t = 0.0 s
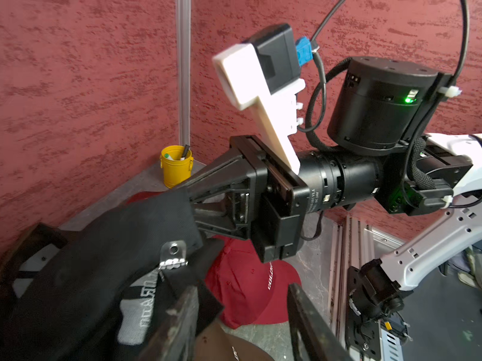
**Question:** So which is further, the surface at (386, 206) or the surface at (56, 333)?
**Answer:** surface at (386, 206)

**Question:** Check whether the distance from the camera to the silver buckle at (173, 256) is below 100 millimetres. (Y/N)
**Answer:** N

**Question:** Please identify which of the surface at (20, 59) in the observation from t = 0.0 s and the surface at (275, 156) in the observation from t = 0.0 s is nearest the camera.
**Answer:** surface at (275, 156) in the observation from t = 0.0 s

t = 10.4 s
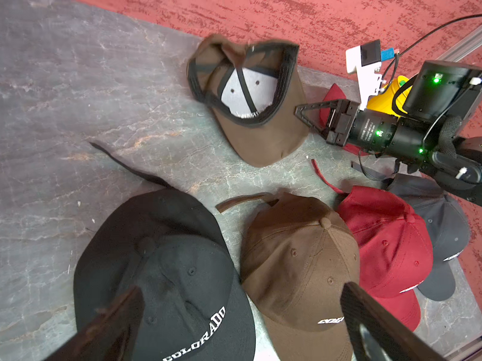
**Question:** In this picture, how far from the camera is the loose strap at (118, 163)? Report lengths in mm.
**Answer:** 309

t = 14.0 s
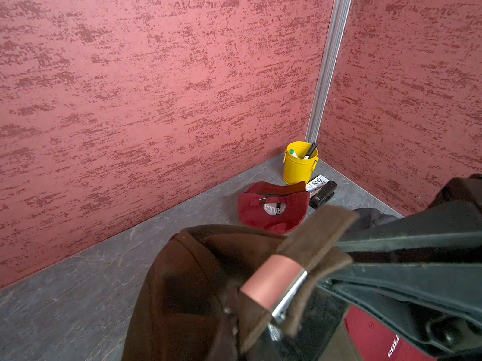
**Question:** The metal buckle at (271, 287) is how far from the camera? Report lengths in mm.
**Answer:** 78

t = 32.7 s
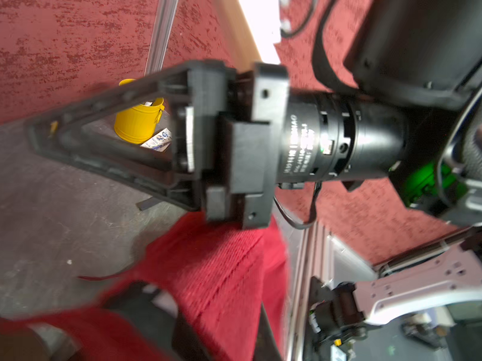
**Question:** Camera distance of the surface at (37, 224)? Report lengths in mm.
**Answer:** 337

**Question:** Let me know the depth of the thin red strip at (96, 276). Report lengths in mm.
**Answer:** 336

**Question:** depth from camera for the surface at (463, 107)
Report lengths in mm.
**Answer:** 105

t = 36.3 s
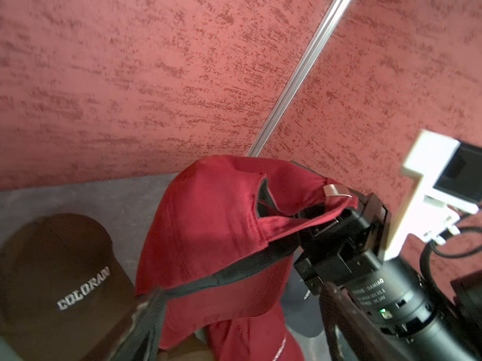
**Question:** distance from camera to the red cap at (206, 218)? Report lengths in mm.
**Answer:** 153

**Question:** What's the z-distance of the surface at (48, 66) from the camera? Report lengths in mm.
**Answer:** 347

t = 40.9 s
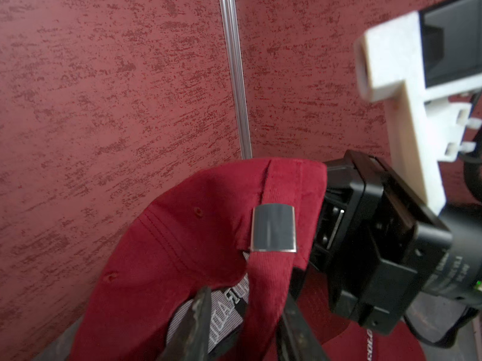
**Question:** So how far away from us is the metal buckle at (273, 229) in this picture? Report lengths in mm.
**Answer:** 81

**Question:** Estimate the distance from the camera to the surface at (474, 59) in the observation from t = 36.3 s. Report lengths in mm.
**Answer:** 459

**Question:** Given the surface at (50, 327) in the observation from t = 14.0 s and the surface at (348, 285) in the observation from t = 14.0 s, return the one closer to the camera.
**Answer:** surface at (348, 285) in the observation from t = 14.0 s

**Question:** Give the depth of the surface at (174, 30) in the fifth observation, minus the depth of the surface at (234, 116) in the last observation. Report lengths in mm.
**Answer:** -359

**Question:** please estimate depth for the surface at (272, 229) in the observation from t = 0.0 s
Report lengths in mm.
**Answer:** 150

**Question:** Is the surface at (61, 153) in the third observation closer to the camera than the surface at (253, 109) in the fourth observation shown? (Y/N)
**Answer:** N

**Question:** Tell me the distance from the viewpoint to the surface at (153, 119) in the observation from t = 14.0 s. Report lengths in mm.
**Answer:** 470

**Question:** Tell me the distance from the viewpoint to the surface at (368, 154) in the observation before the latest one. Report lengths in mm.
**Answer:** 621

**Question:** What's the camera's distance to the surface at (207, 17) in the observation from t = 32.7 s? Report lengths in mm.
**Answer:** 544

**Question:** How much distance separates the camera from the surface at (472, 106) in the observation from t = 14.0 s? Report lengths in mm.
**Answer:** 444

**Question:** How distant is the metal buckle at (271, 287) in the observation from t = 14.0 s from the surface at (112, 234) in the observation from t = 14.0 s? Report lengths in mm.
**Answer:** 645

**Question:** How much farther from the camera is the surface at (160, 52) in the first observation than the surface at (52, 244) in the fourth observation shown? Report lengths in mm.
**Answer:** 314

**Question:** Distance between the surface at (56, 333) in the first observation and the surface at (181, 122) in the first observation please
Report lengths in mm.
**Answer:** 814

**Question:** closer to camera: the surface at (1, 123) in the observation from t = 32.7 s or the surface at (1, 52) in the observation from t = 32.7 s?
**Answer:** surface at (1, 52) in the observation from t = 32.7 s

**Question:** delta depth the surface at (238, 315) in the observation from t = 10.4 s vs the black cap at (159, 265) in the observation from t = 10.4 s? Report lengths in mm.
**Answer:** 102

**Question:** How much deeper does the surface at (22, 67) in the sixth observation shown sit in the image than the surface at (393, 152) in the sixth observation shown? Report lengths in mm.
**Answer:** 212

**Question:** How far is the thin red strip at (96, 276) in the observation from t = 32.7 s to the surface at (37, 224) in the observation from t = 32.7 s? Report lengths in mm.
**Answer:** 127

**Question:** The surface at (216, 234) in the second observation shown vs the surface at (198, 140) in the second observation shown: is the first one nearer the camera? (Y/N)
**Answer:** Y

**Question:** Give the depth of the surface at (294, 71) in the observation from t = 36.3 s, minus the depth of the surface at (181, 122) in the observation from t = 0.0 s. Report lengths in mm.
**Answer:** -129

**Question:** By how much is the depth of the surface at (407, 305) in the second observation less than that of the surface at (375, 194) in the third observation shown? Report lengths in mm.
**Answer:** 325

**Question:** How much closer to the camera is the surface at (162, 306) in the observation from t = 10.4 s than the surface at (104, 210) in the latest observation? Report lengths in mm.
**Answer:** 303

